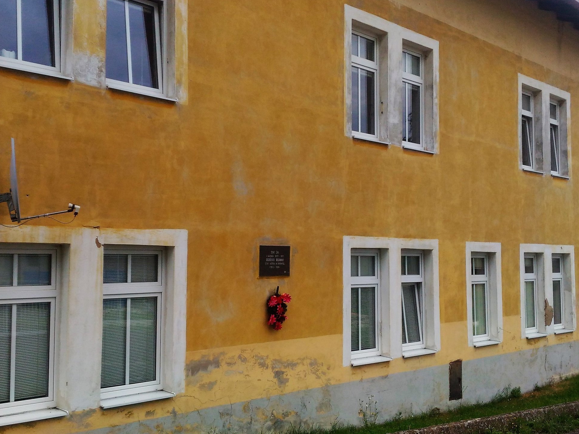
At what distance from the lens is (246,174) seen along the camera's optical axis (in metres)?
7.19

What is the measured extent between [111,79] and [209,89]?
1.01 meters

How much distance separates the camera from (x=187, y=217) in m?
6.64

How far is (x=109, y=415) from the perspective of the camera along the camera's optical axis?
6006mm

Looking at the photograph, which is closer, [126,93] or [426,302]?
[126,93]

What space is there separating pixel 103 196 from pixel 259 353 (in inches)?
97.6

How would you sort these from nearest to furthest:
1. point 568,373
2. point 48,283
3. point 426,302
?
point 48,283 < point 426,302 < point 568,373

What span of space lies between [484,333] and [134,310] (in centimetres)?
662

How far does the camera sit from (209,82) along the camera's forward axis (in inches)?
270

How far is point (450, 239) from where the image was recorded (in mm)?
10043

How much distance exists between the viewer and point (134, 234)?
20.4 feet

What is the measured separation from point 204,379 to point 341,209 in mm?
2785

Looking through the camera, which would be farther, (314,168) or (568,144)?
(568,144)

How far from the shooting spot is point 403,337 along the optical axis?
372 inches

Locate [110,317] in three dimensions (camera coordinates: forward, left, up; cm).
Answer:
(629, 167, -94)

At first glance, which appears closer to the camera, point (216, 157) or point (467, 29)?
point (216, 157)

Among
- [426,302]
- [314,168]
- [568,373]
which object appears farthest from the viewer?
[568,373]

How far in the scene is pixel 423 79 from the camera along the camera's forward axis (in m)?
9.95

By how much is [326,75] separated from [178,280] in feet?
10.7

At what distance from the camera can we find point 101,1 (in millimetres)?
6129

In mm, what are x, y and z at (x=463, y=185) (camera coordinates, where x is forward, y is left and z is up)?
(10348, -2704, 490)

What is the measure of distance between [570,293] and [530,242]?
1976mm

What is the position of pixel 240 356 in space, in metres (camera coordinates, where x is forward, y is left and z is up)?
(7.06, 0.52, -1.47)
